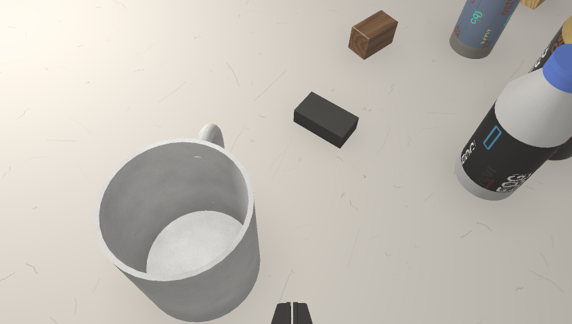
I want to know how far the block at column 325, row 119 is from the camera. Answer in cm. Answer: ~37.3 centimeters
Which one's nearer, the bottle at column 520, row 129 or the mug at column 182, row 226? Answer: the bottle
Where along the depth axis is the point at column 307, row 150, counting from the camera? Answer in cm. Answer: ~37.5 centimeters
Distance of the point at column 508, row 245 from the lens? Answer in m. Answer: ~0.330 meters
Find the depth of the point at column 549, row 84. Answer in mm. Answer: ~261 millimeters
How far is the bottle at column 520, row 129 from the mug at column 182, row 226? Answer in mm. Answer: ~257 millimeters
